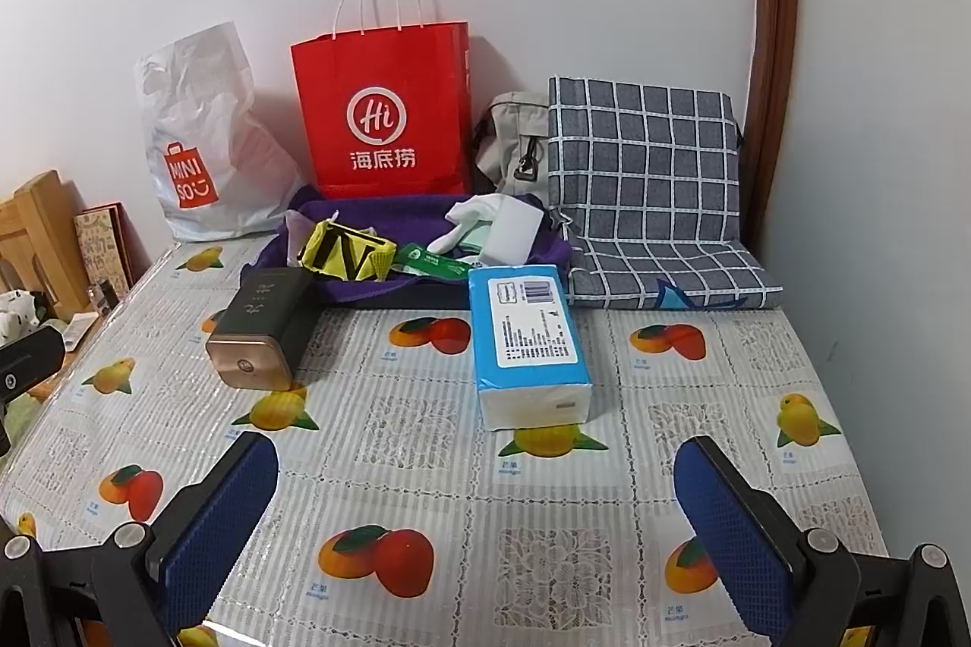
### Before I do anything, I need to know how wide the blue tissue pack is. (Unit: metres) No need to be exact. Digits only.
0.09

### what is distance of the blue tissue pack to the camera
(Unit: metres) No need to be exact. Digits only.
0.35

